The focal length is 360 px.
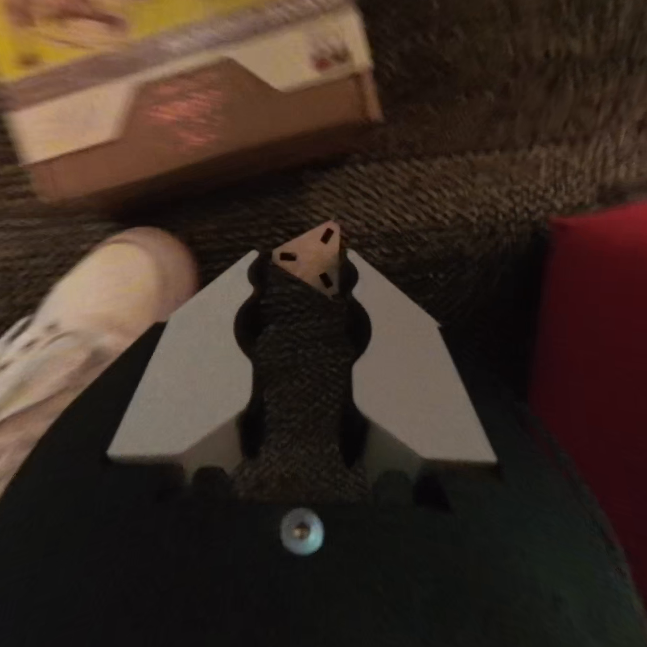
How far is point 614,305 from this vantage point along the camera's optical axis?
0.201 meters

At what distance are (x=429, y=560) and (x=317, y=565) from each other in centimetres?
1.5

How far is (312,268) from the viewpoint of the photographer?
0.449 ft

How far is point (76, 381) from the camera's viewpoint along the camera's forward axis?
0.207 meters

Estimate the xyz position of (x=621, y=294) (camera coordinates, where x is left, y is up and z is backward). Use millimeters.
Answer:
(-156, 18, -197)

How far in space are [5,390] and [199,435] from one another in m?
0.195

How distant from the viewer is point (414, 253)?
0.272 m

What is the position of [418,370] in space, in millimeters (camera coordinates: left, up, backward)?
(-21, -9, -83)

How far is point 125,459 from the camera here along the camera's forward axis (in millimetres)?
64

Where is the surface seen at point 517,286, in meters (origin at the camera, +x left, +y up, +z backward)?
(-0.147, 0.032, -0.280)

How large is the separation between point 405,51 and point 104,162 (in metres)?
0.213

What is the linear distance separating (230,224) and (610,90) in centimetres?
29.1

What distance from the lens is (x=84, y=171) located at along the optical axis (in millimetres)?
193

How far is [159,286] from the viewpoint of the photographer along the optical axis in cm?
24.2

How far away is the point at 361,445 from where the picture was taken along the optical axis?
0.078 meters

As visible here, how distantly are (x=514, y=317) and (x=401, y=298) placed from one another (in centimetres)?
21.8

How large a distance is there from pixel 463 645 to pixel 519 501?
0.078 feet

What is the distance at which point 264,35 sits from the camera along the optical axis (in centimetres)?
16.9
